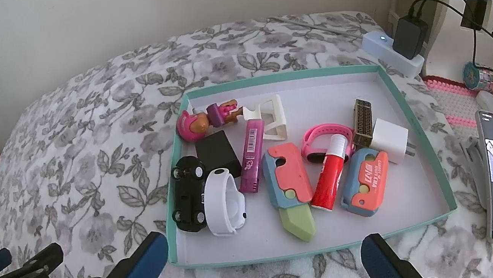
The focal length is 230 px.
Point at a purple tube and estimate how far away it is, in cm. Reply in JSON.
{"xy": [252, 156], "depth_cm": 23.8}
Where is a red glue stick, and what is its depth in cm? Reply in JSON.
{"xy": [328, 178], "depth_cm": 20.7}
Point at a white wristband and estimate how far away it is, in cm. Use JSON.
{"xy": [224, 201], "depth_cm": 19.2}
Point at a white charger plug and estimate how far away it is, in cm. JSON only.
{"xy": [391, 141], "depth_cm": 21.9}
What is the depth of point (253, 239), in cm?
21.6
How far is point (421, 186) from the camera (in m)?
0.215
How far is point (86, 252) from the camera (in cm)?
22.8
